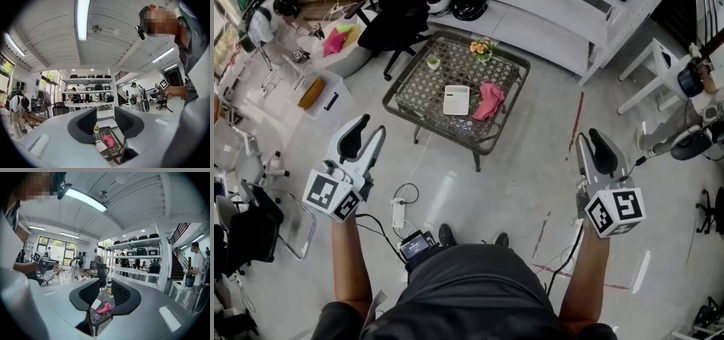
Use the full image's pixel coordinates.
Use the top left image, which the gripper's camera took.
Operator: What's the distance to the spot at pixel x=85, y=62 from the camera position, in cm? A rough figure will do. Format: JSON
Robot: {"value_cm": 220}
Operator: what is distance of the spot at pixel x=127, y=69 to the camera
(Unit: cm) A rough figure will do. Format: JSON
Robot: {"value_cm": 301}
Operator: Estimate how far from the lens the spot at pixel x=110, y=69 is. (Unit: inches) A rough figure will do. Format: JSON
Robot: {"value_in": 98}
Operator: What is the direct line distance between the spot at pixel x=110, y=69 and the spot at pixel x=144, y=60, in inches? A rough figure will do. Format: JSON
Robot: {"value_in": 84}
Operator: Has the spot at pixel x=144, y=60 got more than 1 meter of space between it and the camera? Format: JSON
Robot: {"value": true}
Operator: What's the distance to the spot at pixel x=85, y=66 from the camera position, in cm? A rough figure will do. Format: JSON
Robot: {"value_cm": 219}
